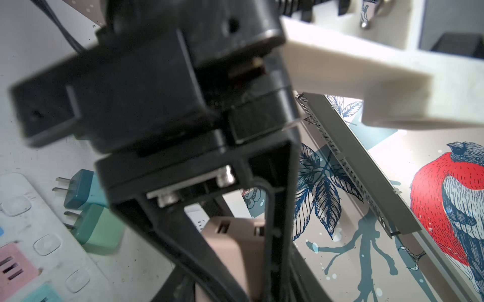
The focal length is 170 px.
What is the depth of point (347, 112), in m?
0.582
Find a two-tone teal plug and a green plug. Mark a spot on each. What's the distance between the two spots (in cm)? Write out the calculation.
Two-tone teal plug: at (84, 191), depth ≈ 20.5 cm
Green plug: at (96, 230), depth ≈ 19.6 cm
Difference across the image ≈ 4.6 cm
Depth difference = 20.5 − 19.6 = 0.9 cm
Distance = √(difference across the image² + depth difference²) = √(4.6² + 0.9²) = 4.7 cm
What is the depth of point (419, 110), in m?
0.061
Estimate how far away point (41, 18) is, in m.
0.309
